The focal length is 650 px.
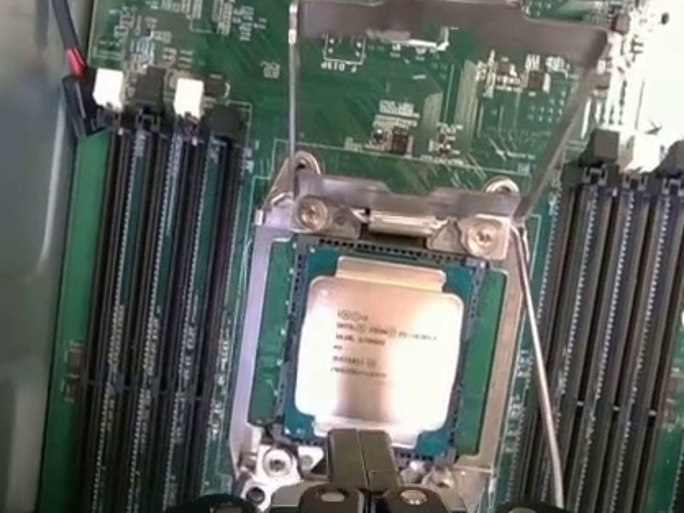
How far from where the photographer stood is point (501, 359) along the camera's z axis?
183mm

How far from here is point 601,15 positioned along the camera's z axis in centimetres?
18.2

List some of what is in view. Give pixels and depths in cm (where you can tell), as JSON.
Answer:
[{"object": "socket", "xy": [273, 366], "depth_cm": 18.3}, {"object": "load plate", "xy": [450, 17], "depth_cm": 12.1}, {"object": "cpu", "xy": [376, 353], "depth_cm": 17.7}, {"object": "thin wire lever", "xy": [538, 366]}]

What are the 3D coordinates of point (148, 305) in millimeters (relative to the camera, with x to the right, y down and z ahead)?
(-55, 14, 180)

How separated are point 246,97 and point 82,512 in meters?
0.130

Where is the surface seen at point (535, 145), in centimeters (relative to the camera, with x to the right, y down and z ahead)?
(5.4, -3.1, 18.3)

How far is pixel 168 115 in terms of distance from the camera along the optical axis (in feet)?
0.551

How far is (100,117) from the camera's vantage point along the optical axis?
0.548 ft

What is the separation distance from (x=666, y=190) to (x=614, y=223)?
0.61 inches

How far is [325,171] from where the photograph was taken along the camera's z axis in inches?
7.19

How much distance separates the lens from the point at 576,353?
18.3cm

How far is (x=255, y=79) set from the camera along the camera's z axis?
18.1 centimetres

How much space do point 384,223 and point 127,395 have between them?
0.087m

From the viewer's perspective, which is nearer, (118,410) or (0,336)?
(0,336)

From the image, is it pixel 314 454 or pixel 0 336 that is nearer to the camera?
pixel 0 336

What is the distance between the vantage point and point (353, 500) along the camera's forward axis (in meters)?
0.109

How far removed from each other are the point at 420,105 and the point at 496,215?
37mm
